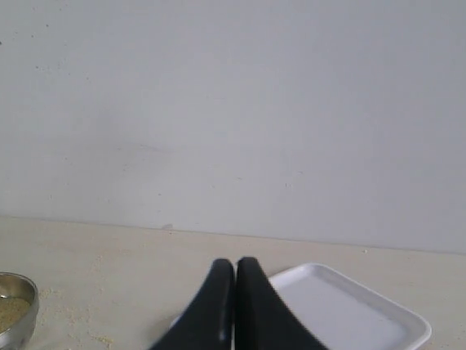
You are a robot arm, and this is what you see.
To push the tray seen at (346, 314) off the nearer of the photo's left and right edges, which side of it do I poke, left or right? left
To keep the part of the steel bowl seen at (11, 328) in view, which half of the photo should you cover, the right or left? right
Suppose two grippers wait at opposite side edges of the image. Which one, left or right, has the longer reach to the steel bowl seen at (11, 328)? right
